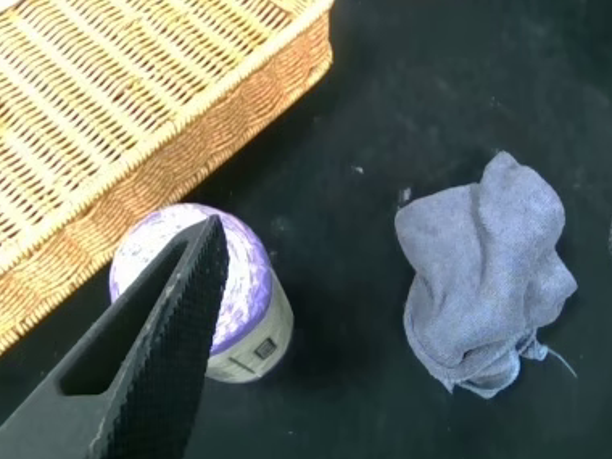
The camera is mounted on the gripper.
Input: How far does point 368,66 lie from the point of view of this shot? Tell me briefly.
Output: The distance from the camera to point 368,66 is 371 millimetres.
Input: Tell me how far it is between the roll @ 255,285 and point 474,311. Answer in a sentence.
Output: The straight-line distance between the roll @ 255,285 and point 474,311 is 114 millimetres.
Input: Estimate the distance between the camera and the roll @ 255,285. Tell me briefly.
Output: The roll @ 255,285 lies at roughly 206 millimetres from the camera.
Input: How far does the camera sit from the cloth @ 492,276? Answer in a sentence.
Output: From the viewpoint of this photo, the cloth @ 492,276 is 254 millimetres away.
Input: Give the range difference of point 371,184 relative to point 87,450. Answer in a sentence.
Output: Relative to the camera, point 371,184 is deeper than point 87,450 by 270 millimetres.
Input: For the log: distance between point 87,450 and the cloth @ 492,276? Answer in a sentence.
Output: The real-world distance between point 87,450 and the cloth @ 492,276 is approximately 222 millimetres.
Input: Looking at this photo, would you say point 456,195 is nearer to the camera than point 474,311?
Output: no
